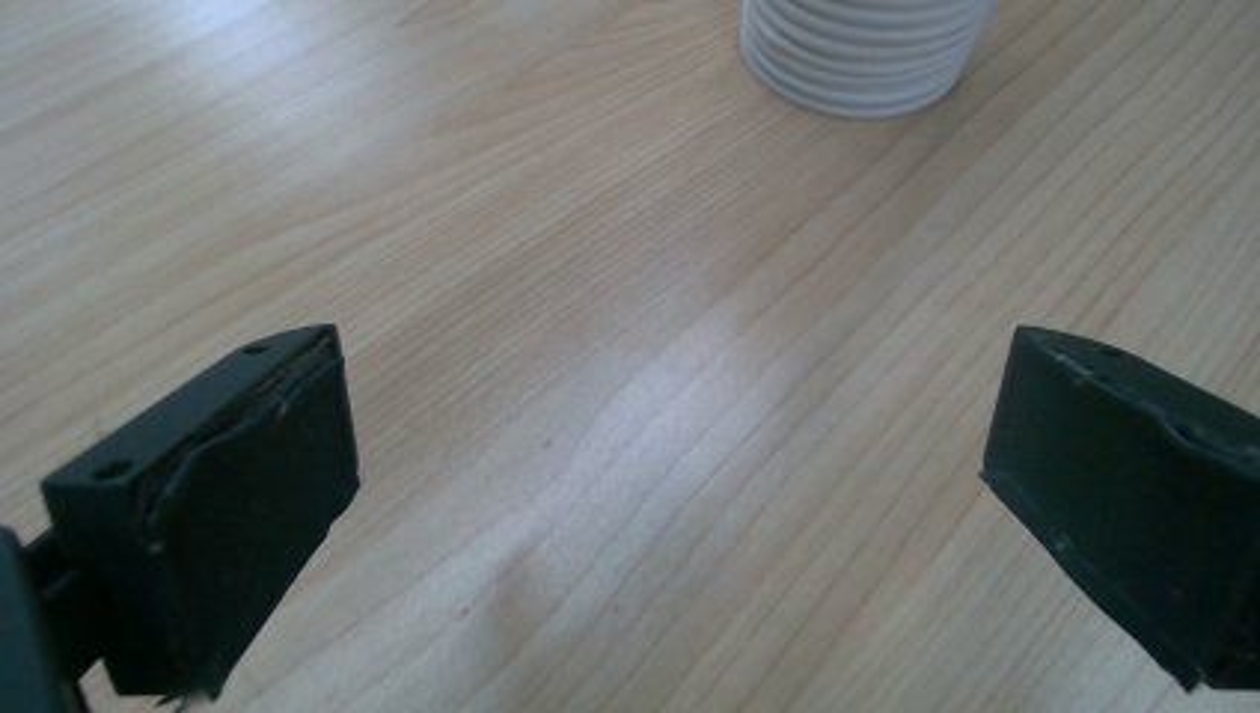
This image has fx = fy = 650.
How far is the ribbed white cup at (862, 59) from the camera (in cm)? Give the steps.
Real span ~ 6.4 cm
Opposite edges: (747, 59), (967, 59)
Apparent span = 967 - 747 = 220 px
Distance = focal length * real span / apparent span = 650 * 6.4 / 220 = 18.9 cm
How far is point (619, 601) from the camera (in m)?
0.14
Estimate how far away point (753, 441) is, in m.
0.15
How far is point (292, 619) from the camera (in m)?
0.14
